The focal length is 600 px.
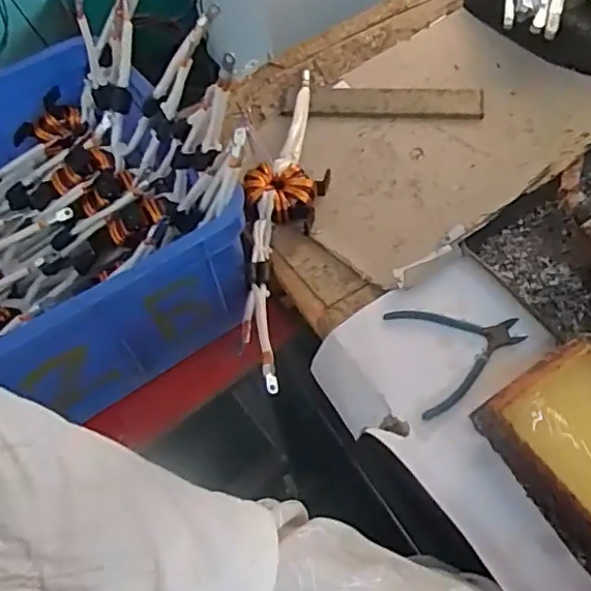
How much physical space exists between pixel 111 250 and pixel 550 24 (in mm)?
696

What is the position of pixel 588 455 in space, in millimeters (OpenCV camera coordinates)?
(251, 137, 516)

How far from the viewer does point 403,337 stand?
66.5 cm

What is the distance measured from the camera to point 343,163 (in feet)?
2.768

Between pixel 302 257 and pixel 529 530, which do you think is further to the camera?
pixel 302 257

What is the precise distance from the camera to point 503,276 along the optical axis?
2.259 feet

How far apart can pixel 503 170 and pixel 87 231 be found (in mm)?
539

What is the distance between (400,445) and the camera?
59.4 cm

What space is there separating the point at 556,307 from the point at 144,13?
1770 mm

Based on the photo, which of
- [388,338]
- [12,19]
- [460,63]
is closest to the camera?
[388,338]

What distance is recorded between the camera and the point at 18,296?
30.85 inches

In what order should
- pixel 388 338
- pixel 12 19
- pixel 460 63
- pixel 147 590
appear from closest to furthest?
1. pixel 147 590
2. pixel 388 338
3. pixel 460 63
4. pixel 12 19

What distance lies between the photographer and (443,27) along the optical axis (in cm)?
97.3

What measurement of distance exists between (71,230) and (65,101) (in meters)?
0.229

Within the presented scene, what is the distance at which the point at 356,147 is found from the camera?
86.0 centimetres

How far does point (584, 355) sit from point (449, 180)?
330mm

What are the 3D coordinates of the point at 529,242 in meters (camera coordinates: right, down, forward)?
(0.282, -0.064, 0.714)

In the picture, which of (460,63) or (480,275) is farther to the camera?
(460,63)

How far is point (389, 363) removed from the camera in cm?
65.5

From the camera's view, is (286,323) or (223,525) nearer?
(223,525)

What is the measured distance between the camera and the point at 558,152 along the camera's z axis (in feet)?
2.480

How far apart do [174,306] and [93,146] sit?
9.85 inches

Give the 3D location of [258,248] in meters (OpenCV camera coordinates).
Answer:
(-0.045, -0.057, 0.737)
